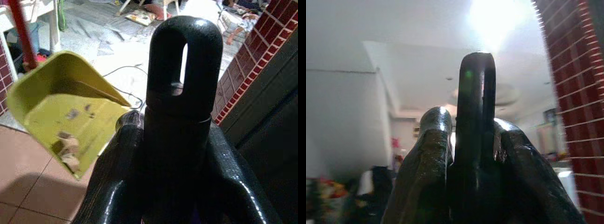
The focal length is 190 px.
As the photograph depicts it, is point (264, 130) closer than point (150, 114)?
No

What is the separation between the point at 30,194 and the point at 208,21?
906 mm

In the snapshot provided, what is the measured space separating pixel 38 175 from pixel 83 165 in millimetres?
437

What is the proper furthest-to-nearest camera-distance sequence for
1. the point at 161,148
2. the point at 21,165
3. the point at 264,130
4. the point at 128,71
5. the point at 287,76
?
1. the point at 128,71
2. the point at 21,165
3. the point at 264,130
4. the point at 287,76
5. the point at 161,148

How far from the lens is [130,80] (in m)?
1.37

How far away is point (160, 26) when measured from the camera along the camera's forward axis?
0.06 m

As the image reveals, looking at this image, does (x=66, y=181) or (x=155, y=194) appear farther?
(x=66, y=181)

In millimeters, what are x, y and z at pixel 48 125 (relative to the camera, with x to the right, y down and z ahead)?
(-270, 42, 504)

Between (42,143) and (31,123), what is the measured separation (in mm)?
68

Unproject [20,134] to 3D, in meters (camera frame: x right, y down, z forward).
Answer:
(-0.602, 0.117, 0.880)

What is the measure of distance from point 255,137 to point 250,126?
0.04 metres

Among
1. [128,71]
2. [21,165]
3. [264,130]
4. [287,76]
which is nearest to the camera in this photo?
[287,76]

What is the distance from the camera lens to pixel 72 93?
0.57 metres

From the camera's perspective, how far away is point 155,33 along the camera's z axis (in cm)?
6.3

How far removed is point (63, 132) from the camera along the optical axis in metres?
0.51

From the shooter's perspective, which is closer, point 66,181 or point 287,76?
point 287,76

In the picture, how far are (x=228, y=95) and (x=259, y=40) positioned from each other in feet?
0.59

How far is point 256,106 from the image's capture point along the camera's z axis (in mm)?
584

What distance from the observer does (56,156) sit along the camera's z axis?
453 mm

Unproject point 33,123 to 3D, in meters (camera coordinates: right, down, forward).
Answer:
(-0.303, 0.034, 0.494)

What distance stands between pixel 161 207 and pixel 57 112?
0.54m

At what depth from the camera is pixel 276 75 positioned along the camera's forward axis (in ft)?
1.66

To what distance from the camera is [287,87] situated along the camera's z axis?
52.2 centimetres
